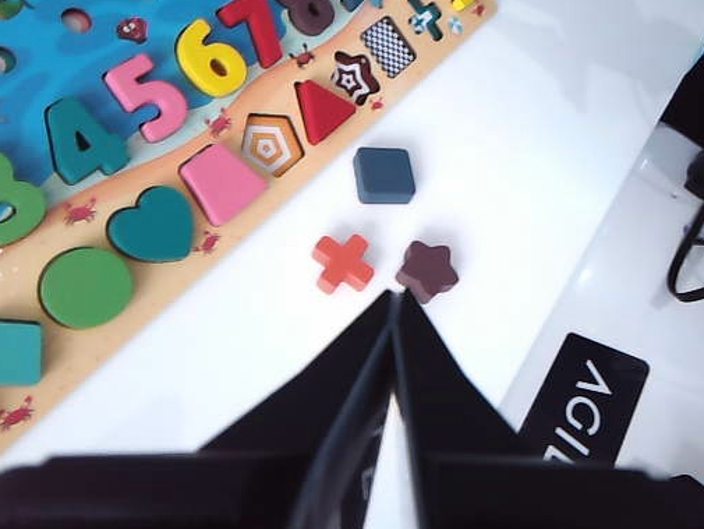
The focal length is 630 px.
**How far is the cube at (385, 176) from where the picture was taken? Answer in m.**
The cube at (385, 176) sits about 0.348 m away.

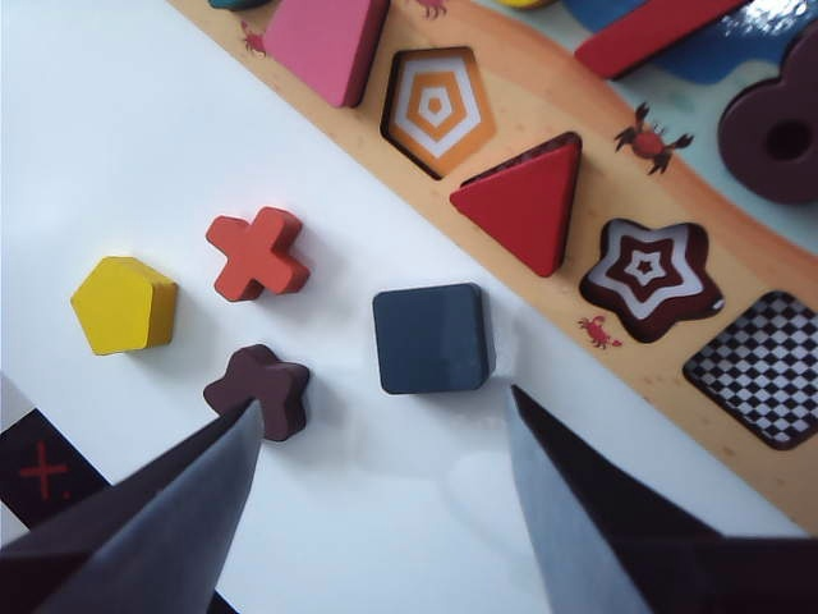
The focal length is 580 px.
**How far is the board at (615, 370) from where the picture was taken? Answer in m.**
The board at (615, 370) sits about 0.170 m away.

